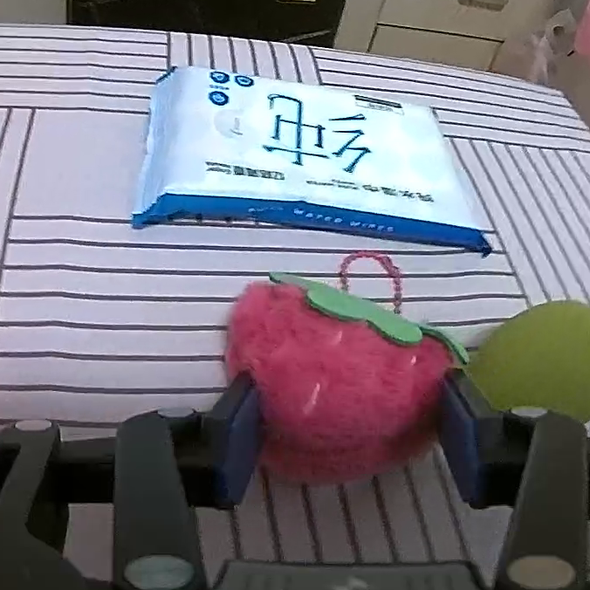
length the blue-and-white packet please
In centimetres, please.
Answer:
12.0 centimetres
Estimate the distance between the camera and the blue-and-white packet. In centimetres, please.
Answer:
22.6 centimetres
